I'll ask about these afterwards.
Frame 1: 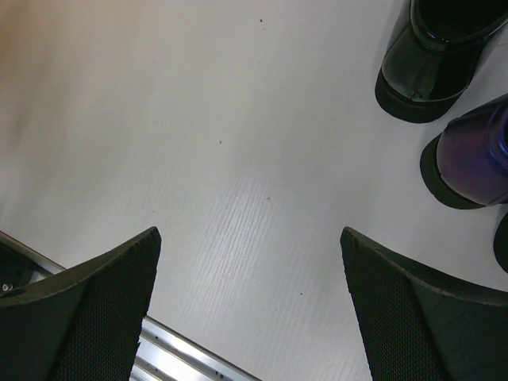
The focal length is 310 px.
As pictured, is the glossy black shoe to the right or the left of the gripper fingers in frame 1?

right

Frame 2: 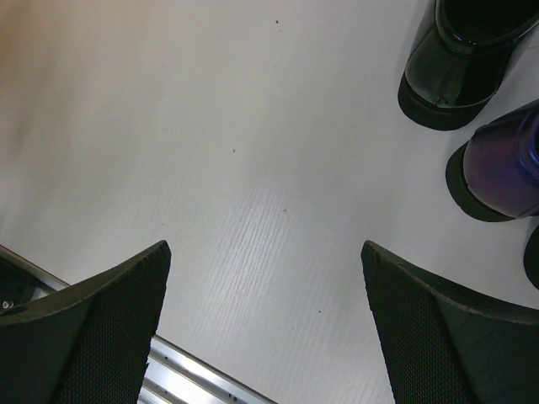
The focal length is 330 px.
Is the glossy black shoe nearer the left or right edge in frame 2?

right

